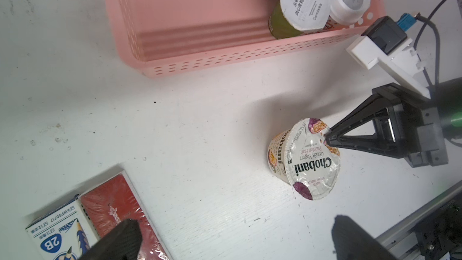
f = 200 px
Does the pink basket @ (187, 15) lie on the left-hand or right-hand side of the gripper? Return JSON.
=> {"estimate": "left"}
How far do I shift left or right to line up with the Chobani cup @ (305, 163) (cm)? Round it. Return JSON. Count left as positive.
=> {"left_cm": -8}
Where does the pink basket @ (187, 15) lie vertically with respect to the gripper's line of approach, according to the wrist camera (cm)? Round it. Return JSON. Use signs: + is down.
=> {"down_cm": -7}
